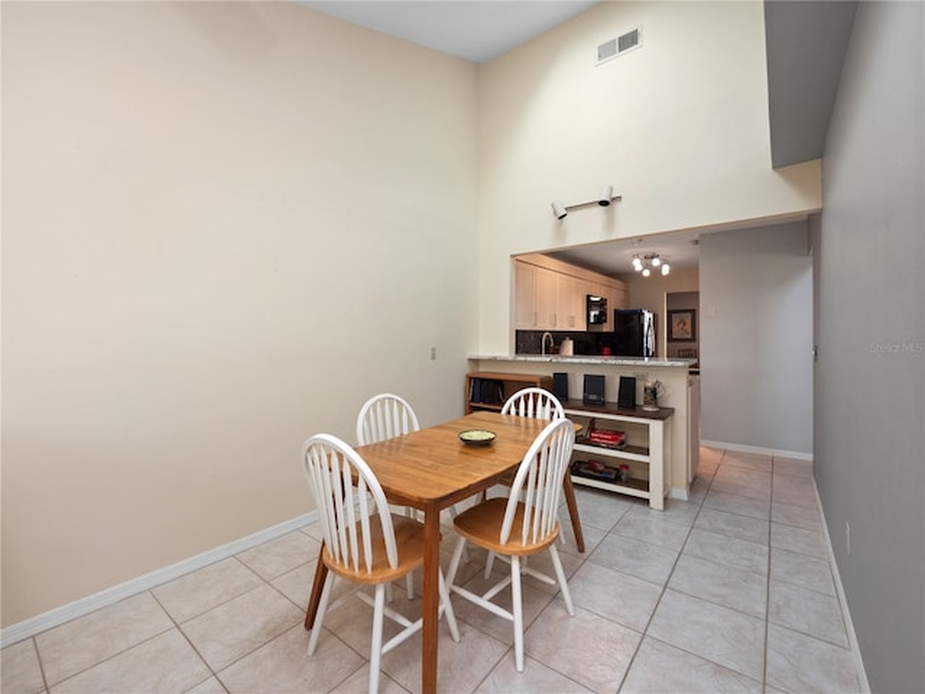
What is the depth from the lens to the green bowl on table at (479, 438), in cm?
198.4
